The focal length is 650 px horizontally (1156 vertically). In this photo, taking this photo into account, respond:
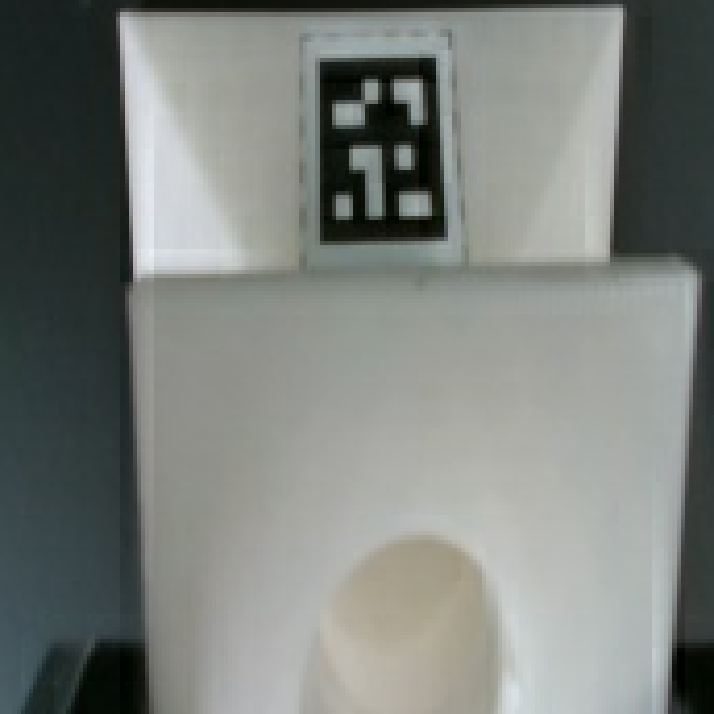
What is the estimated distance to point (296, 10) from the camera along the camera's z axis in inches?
4.78

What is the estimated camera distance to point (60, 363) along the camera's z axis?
0.424 feet

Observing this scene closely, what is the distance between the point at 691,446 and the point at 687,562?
1.5cm

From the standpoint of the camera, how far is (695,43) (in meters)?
0.127

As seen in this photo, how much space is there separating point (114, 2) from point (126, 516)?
0.057 meters

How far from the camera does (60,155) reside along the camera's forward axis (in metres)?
0.124

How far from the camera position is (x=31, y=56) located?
0.396ft

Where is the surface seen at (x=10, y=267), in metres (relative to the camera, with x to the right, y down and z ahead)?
(-0.066, -0.010, 0.126)

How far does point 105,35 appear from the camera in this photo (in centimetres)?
12.1

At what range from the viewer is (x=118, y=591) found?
137 millimetres

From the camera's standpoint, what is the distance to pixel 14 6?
119 millimetres

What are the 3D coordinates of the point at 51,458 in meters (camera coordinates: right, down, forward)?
(-0.061, 0.011, 0.132)

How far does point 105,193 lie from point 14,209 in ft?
0.056

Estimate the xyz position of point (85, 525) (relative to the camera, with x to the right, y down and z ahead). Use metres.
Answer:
(-0.055, 0.019, 0.134)

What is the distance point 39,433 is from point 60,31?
4.4cm

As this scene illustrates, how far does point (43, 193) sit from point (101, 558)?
43 millimetres

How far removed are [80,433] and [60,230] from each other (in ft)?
0.076

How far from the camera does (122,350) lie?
0.130m
